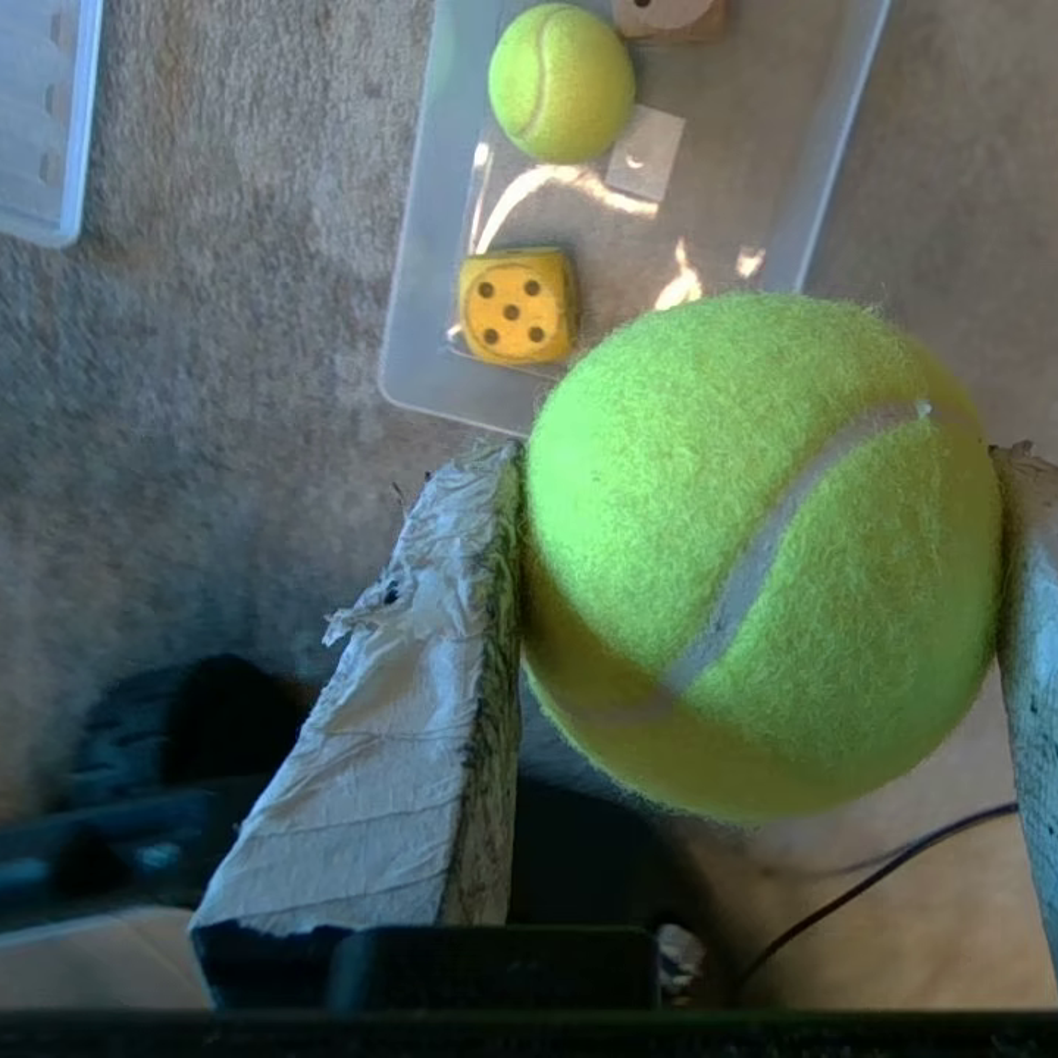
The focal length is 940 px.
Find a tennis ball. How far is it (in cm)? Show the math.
Pixel: (557, 63)
Endpoints: (488, 83), (634, 83)
Span in the image = 634 − 488 = 146 px
Real span ≈ 6.3 cm
Distance = focal length × real span ÷ span in the image = 940 × 6.3 ÷ 146 = 40.6 cm
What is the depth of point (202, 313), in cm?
50.0
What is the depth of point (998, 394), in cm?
50.9
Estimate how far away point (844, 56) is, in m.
0.45
